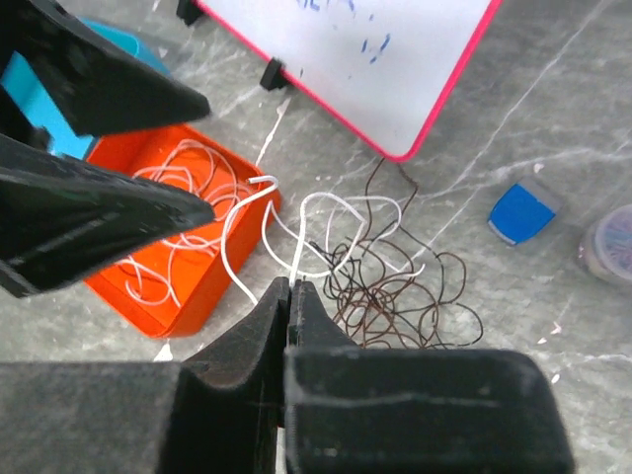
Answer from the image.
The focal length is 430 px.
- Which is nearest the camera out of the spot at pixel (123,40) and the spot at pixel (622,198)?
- the spot at pixel (622,198)
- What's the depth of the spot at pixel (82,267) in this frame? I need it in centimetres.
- approximately 18.1 cm
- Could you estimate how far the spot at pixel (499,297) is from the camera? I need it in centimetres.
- approximately 38.4 cm
